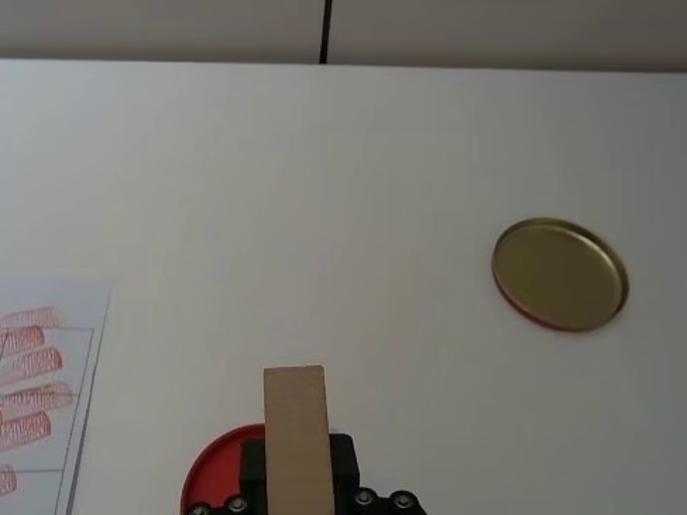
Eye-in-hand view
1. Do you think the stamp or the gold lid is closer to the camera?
The stamp is closest.
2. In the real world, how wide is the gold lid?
Best guess: 6.7 cm.
